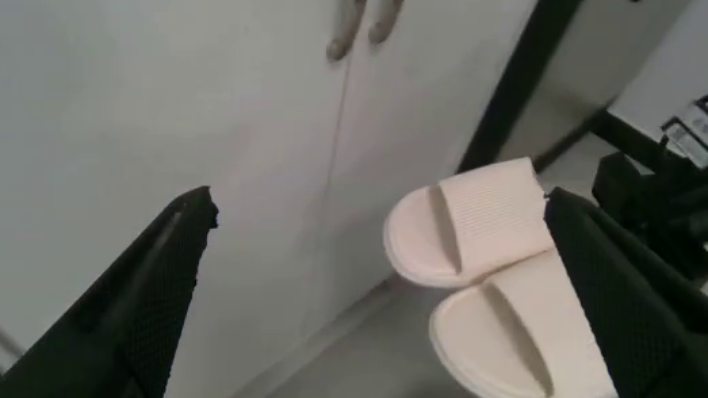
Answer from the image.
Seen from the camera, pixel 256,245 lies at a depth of 369 mm.
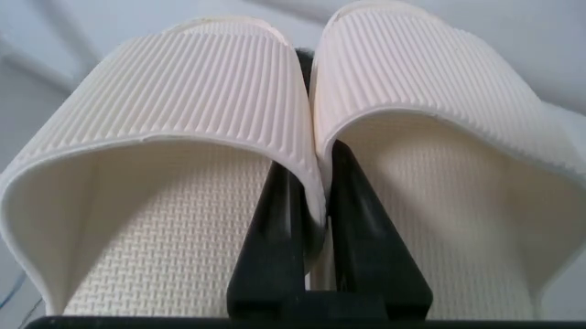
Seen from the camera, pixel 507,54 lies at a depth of 313 mm.
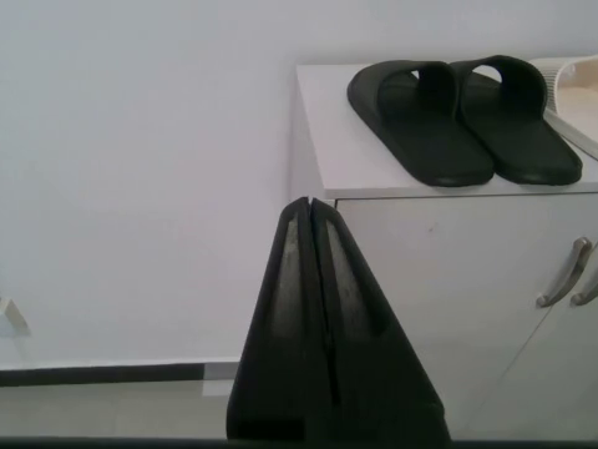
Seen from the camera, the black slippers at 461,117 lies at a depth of 412 mm.
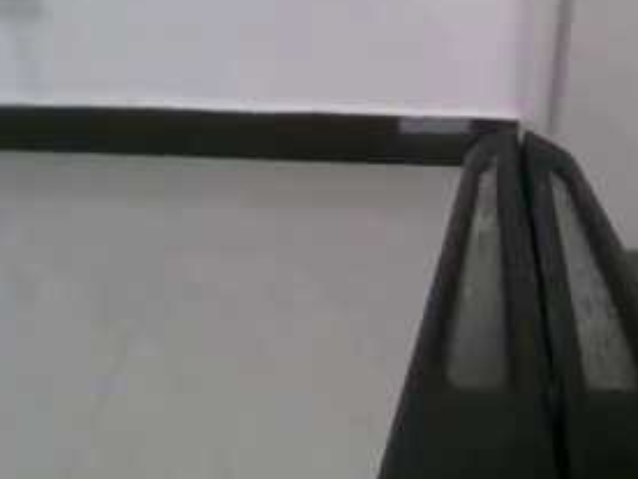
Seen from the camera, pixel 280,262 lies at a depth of 907 mm.
